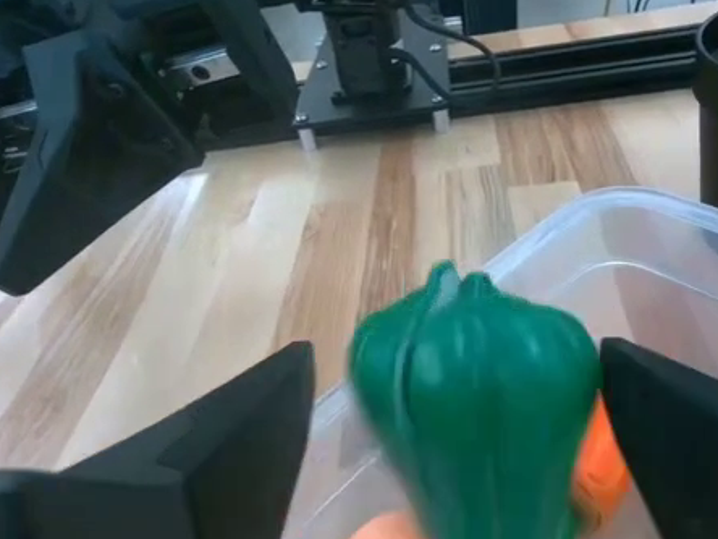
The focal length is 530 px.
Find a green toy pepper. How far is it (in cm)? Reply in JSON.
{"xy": [476, 364], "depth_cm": 8.9}
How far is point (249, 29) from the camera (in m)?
0.164
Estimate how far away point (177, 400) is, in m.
0.251
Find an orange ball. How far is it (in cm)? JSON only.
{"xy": [390, 533], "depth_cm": 11.9}
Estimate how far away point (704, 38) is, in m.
0.231
